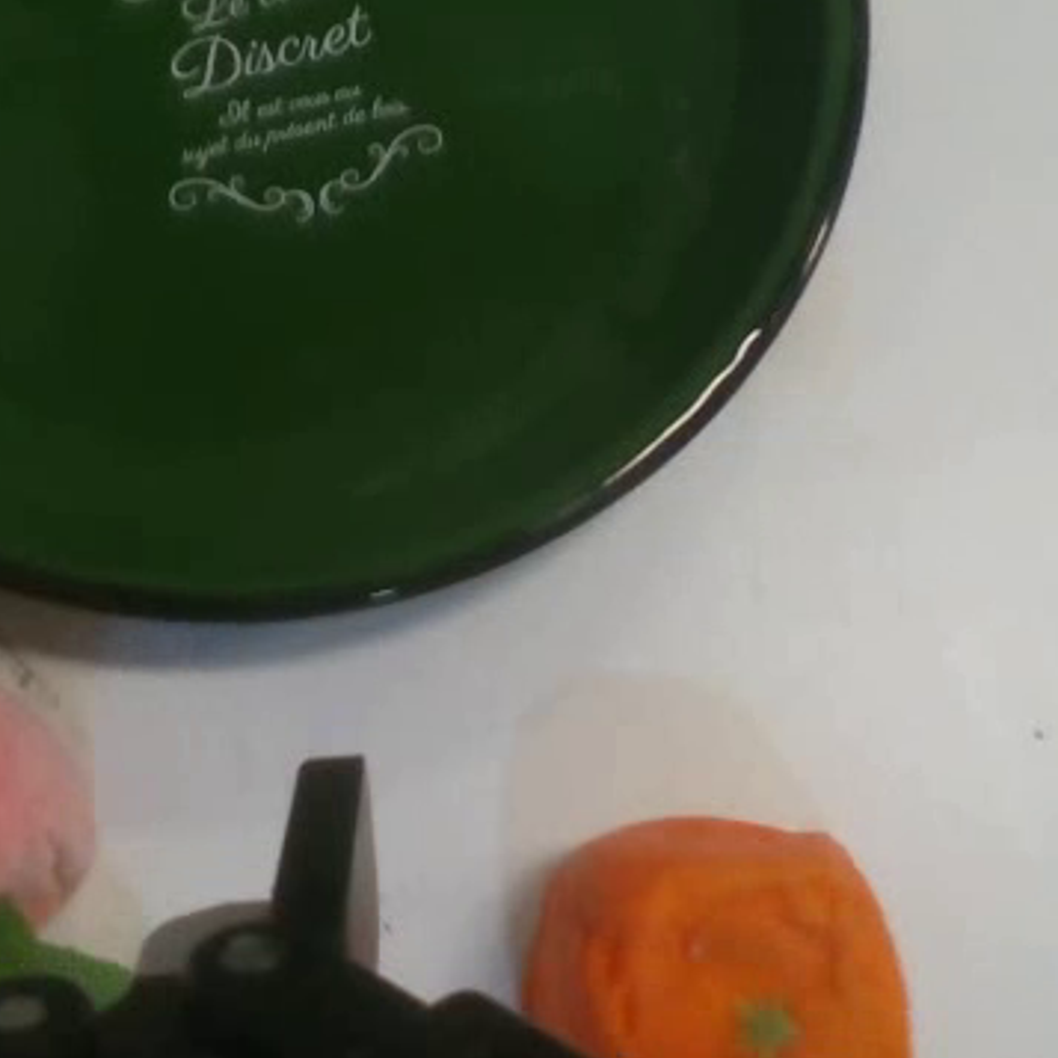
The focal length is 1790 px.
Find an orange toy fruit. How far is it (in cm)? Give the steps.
Position in the image: (715, 949)
Edges: (523, 978), (891, 934)
Span in pixels = sqrt((891 - 523)**2 + (978 - 934)**2) = 371 px
Physical span ~ 5.9 cm
Distance from the camera = focal length * physical span / span in pixels = 1790 * 5.9 / 371 = 28.5 cm
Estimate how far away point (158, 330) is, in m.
0.334
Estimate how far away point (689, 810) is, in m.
0.322
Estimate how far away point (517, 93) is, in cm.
34.8
